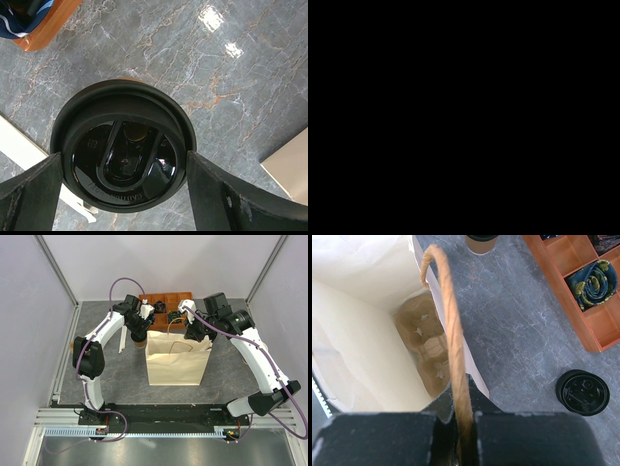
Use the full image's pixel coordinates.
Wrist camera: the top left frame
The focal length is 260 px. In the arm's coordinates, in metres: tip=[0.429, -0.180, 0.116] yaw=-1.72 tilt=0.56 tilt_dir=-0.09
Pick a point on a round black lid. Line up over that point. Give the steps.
Round black lid: at (123, 155)
Going straight down, the gripper lands at: (124, 158)
Error right in the image ≈ 0.000 m
Error up in the image ≈ 0.002 m
Image right, in the arm's axes = (cos(yaw), sin(yaw)) = (cos(-1.72), sin(-1.72)) = (-0.149, -0.989)
Image up, in the arm's axes = (-sin(yaw), cos(yaw)) = (0.989, -0.149)
Move = error right * image right + error up * image up = 0.000 * (-0.149, -0.989) + 0.002 * (0.989, -0.149) = (0.002, 0.000) m
New position = tip + move = (0.429, -0.180) + (0.002, 0.000) = (0.431, -0.180) m
Distance to move = sqrt(0.002^2 + 0.000^2) = 0.002 m
Already lined up (within 0.02 m)? 0.002 < 0.02, so yes
